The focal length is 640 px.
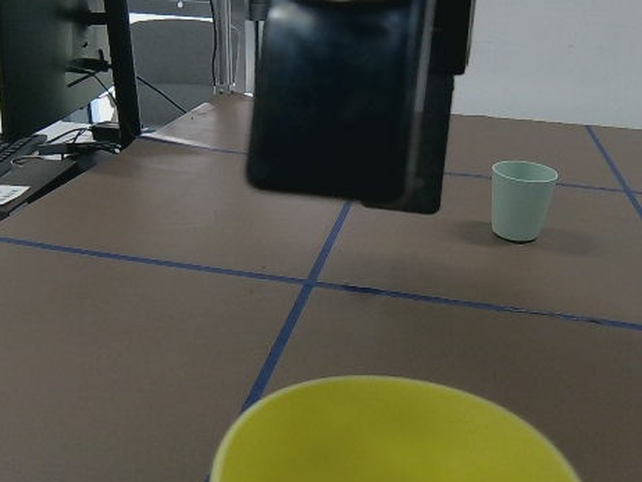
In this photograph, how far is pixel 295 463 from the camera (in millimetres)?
152

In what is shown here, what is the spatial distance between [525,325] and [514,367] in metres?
0.07

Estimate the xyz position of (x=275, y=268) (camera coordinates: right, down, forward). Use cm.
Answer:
(-4.9, 3.0, 70.3)

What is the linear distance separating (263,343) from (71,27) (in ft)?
2.60

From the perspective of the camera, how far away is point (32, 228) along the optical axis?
0.77 metres

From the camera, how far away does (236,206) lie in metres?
0.85

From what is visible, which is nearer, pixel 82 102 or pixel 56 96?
pixel 56 96

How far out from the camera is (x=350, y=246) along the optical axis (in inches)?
29.90

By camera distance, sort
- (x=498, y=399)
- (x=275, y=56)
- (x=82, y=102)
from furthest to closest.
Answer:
(x=82, y=102) > (x=498, y=399) > (x=275, y=56)

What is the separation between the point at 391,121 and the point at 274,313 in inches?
21.53

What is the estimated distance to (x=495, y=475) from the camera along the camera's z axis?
0.15 metres

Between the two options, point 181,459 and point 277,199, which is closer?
point 181,459

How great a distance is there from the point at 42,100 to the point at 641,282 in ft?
2.96

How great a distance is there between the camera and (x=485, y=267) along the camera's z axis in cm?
72.5

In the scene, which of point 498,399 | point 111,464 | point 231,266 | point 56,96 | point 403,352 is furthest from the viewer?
point 56,96

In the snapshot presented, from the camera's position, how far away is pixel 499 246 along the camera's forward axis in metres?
0.77

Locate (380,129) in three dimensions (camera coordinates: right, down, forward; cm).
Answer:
(0.8, -1.5, 8.6)

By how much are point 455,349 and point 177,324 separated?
25.4 centimetres

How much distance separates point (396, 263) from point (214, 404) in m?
0.30

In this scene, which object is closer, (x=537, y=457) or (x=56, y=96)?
(x=537, y=457)

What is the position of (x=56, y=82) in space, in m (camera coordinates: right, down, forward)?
(-0.440, -0.264, 1.069)

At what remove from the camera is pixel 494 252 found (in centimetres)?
76.2

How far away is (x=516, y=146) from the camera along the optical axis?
3.769ft
